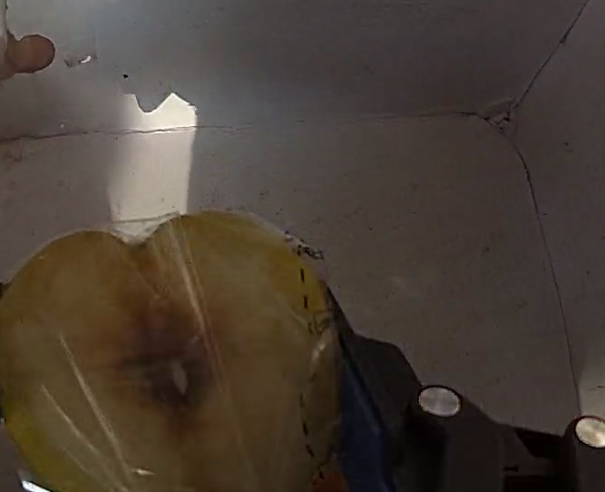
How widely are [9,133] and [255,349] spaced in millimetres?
153

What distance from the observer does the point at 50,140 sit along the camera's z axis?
199 millimetres

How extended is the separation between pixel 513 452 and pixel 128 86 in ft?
0.565

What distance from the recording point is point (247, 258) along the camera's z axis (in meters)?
0.104

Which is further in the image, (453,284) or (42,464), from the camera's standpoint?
(453,284)

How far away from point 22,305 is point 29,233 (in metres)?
0.110

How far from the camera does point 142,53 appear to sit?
178 mm

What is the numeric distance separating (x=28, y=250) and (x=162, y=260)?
0.112 meters

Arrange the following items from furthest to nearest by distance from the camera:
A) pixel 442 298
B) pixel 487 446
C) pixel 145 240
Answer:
pixel 442 298, pixel 145 240, pixel 487 446

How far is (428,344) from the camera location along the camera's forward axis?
0.206m

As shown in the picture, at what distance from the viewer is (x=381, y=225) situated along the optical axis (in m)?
0.218

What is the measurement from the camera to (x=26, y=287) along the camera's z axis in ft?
0.303

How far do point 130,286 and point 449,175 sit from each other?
0.551 feet

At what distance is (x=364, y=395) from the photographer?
9.0cm

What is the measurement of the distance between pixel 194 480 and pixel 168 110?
153mm

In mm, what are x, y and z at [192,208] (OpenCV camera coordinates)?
(-41, -14, 205)

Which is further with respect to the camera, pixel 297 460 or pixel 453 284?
pixel 453 284

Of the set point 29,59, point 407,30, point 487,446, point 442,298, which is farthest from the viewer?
point 442,298

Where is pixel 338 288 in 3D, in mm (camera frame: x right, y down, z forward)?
(14, 16, 207)

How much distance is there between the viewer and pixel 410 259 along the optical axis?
216 millimetres

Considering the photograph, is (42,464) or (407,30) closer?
(42,464)

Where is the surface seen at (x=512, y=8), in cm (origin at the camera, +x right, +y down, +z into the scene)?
(8.2, -8.1, 18.2)

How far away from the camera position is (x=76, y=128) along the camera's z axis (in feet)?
0.659
